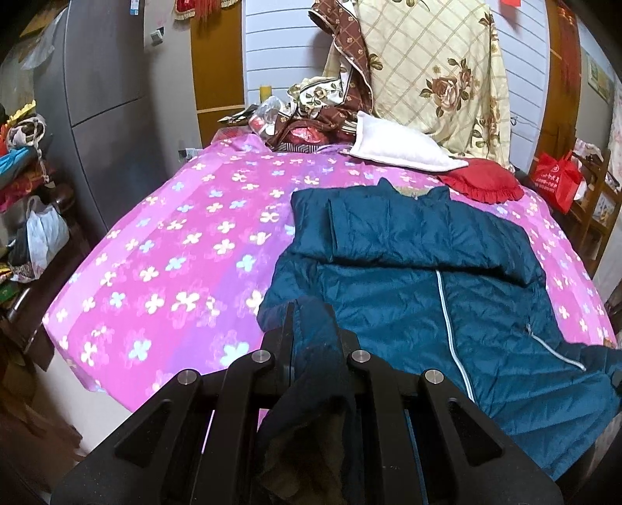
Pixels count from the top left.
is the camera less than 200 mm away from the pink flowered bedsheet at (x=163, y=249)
no
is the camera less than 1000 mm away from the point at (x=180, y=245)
yes
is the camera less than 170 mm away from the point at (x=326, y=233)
no
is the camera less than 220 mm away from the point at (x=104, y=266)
no
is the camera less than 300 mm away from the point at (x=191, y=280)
no
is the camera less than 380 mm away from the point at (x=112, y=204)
no
